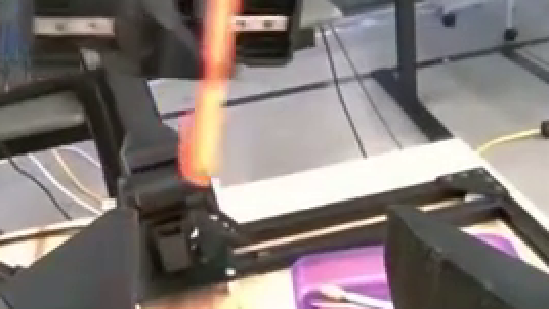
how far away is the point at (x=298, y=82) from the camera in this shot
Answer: about 325.1 cm
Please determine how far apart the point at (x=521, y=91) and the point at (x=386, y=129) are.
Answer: about 65.9 cm
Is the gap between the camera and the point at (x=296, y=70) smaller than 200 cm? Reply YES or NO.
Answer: NO
